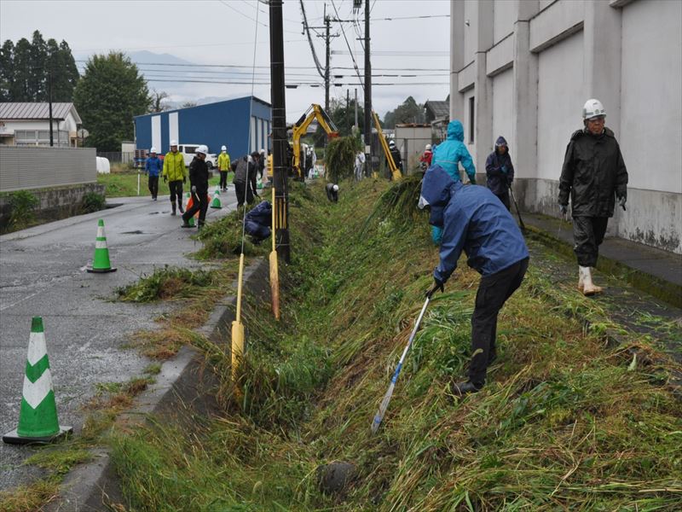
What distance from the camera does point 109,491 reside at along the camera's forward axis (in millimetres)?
4555

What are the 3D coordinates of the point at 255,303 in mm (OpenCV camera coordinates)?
(-1074, 593, 10570)

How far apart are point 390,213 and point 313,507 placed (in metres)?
8.70

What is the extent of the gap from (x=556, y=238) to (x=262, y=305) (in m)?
4.91

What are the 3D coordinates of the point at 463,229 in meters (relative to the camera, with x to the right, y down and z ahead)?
(0.80, -0.17, 5.52)

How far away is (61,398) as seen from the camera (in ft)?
20.0

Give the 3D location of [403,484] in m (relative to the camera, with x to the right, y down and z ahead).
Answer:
(0.35, 1.27, 4.71)

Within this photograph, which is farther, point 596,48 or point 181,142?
point 181,142

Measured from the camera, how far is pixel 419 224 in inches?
496

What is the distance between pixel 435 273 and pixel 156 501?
2.29 metres

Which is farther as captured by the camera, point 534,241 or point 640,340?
point 534,241

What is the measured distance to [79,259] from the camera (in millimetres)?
13703

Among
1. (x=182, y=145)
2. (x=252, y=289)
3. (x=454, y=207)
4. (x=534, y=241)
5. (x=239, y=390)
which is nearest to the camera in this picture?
(x=454, y=207)

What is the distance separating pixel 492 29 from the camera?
23.2 meters

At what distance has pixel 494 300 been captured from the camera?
221 inches

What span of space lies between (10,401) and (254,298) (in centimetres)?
490

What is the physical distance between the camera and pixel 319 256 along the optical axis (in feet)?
54.7

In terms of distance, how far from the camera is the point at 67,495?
4285 mm

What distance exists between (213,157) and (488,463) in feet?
205

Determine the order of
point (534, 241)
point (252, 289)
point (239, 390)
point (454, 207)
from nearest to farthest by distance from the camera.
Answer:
point (454, 207) < point (239, 390) < point (252, 289) < point (534, 241)

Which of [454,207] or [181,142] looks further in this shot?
[181,142]

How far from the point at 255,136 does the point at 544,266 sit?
64.3 metres

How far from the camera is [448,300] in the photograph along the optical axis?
7633 millimetres
